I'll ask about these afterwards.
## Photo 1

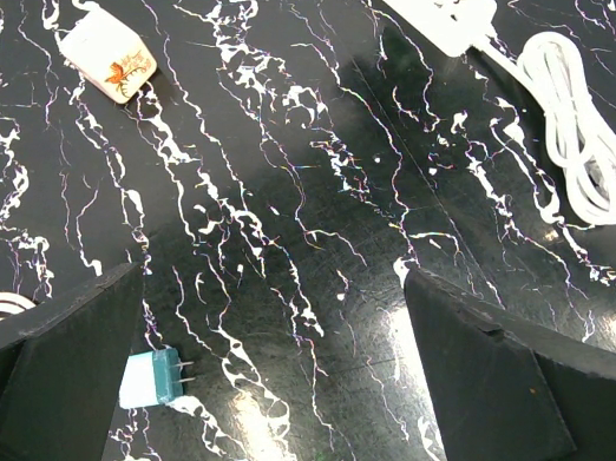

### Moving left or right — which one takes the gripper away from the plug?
right

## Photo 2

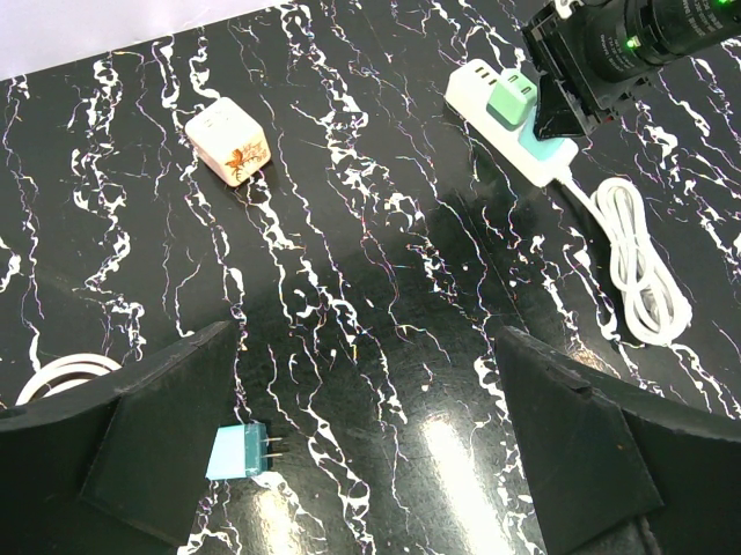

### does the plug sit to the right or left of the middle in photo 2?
left

